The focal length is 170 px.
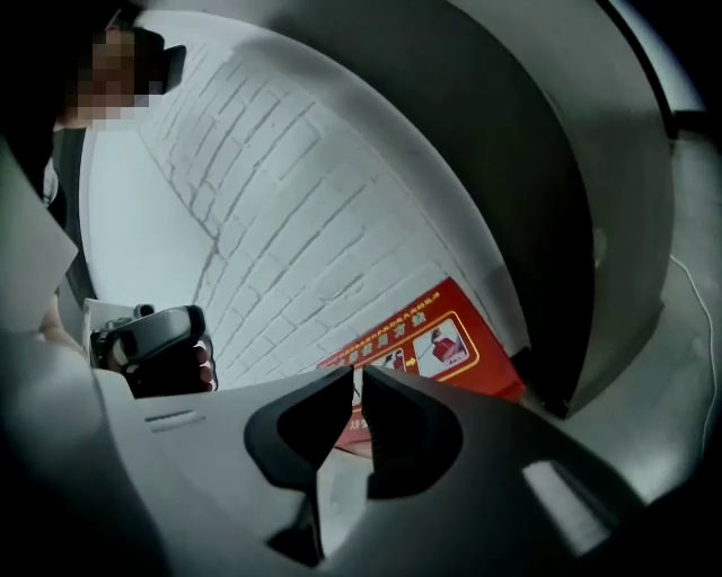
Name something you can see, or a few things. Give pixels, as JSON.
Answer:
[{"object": "box", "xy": [434, 337]}, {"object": "dark column", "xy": [530, 169]}]

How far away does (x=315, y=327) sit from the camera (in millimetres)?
416

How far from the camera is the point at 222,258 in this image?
364 mm

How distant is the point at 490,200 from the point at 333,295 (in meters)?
0.34

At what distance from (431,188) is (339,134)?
188 mm

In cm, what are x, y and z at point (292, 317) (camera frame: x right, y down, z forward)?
(-17.5, 8.3, 41.1)

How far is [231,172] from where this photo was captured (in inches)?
11.05

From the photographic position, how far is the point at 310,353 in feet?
1.51

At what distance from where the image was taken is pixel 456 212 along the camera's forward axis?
26.4 centimetres

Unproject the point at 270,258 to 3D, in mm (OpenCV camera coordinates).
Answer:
(-204, -58, 351)

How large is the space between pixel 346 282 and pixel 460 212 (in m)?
0.26

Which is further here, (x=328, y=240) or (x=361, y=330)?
(x=361, y=330)

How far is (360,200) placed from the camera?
28.6cm

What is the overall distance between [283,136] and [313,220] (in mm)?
179

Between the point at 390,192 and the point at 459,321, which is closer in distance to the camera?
the point at 459,321

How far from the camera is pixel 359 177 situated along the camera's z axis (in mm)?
269

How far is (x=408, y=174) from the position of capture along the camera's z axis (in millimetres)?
254

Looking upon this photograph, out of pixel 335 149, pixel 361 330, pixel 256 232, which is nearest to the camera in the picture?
pixel 335 149
